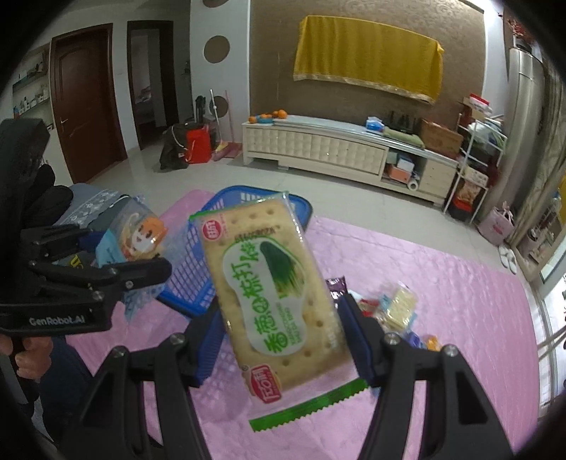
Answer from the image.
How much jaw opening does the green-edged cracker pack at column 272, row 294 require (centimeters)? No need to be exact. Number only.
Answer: 5
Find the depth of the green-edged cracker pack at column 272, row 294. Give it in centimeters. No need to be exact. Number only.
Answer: 10
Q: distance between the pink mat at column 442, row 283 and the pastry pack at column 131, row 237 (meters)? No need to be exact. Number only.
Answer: 0.53
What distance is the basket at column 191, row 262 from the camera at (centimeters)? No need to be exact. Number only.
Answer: 34
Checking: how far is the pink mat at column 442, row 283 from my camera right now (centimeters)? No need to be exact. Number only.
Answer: 38
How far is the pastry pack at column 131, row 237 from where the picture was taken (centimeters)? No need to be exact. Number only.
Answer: 13
